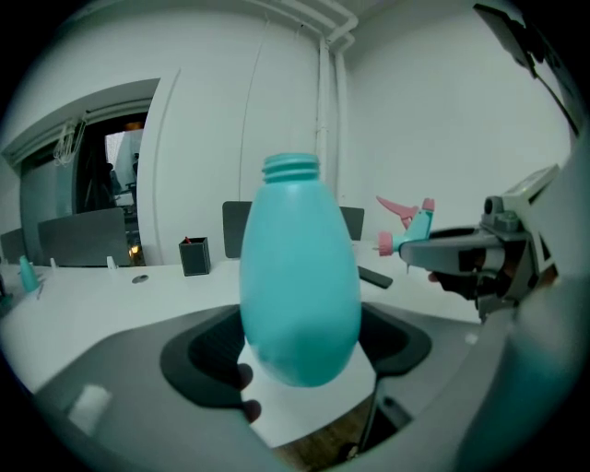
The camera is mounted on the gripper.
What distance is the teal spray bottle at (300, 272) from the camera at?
approximately 53 mm
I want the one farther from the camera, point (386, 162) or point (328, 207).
point (386, 162)
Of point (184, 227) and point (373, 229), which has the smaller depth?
point (184, 227)
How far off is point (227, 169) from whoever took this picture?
approximately 647 mm
